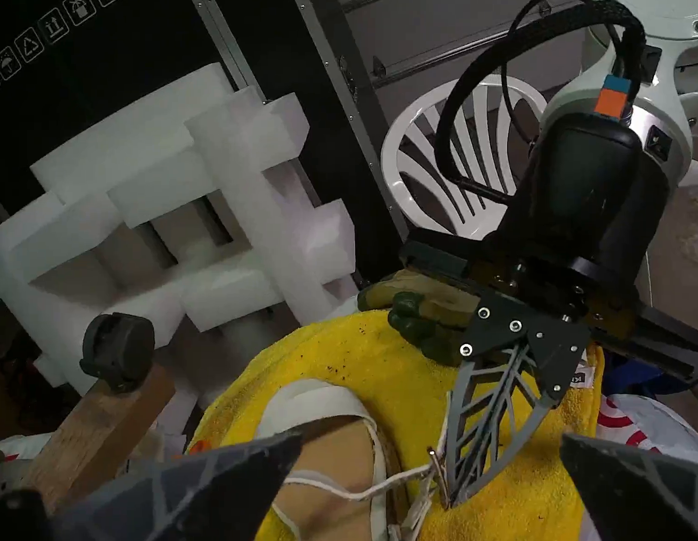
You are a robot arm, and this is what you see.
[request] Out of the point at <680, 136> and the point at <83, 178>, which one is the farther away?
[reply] the point at <83, 178>
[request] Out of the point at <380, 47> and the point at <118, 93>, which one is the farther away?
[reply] the point at <380, 47>
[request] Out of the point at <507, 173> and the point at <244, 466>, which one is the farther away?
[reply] the point at <507, 173>
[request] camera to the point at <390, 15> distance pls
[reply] approximately 282.1 centimetres
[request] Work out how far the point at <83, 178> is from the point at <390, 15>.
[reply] approximately 237.9 centimetres
